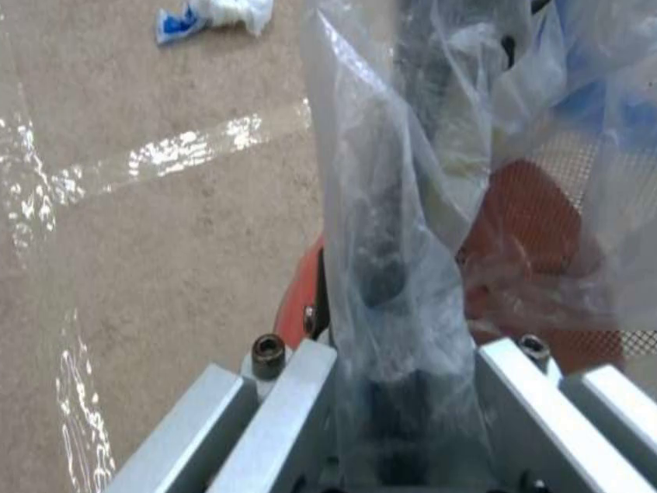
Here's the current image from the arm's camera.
Prompt: Which of the point at (116, 399) and the point at (35, 29) is the camera farther from?
Response: point at (35, 29)

Prompt: What distance is there between the point at (27, 101) and the point at (189, 424) (centimeters)? Round it. Number only.
Response: 58

Prompt: So how far away from us is the point at (14, 356) in this picture (centimeters)? Round it. Number only.
Response: 39

Prompt: How far is the point at (95, 254) from the point at (14, 356) (centimeters)? Round it. Number only.
Response: 11

Prompt: I'm trying to tell which is farther from the camera, the point at (189, 424) or the point at (27, 101).
Response: point at (27, 101)

Prompt: Camera distance of the point at (147, 326) (centimeters)? Round it. Number only.
Response: 44

Prompt: Taking 60 centimetres as the threshold, is the point at (95, 254) beyond it from the camera?
Response: Nope.

